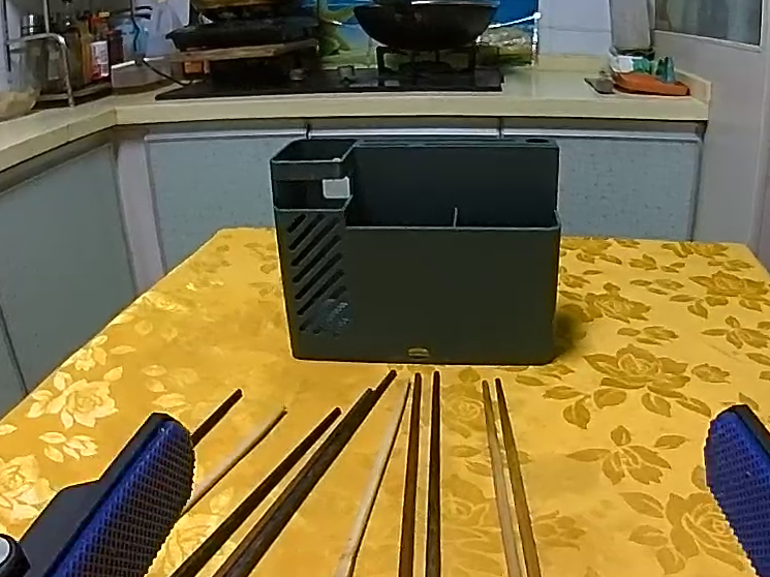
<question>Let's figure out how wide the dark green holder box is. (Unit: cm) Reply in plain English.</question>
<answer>Around 20.4 centimeters, I'd say.</answer>
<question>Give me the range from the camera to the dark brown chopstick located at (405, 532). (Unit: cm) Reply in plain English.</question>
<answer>The dark brown chopstick located at (405, 532) sits about 31.9 centimeters away.</answer>
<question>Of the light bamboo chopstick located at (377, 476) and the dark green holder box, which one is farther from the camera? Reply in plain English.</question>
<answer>The dark green holder box is deeper.</answer>
